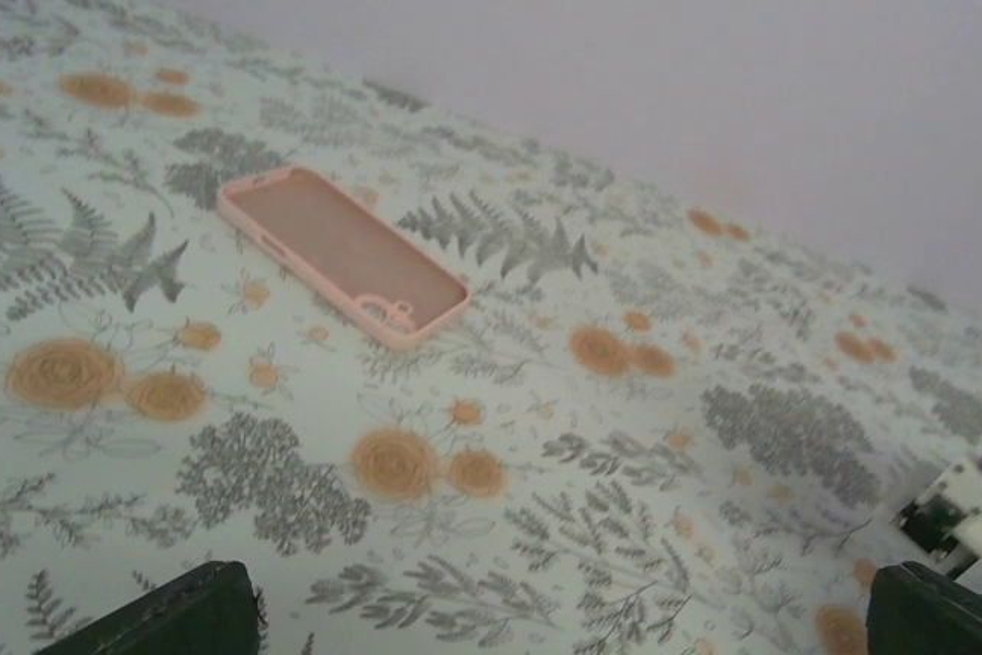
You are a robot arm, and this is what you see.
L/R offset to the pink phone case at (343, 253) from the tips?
Left: 13.2 centimeters.

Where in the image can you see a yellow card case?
Can't see any yellow card case.

